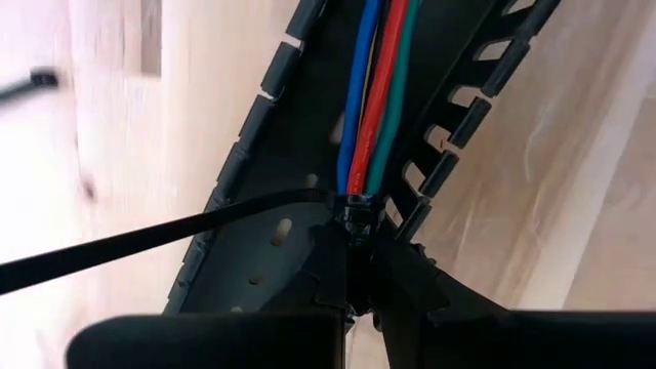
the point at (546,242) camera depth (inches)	4.6
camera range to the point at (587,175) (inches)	4.3
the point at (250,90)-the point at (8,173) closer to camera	point at (250,90)
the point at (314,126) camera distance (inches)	4.9
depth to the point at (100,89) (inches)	5.4
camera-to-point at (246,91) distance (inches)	4.9
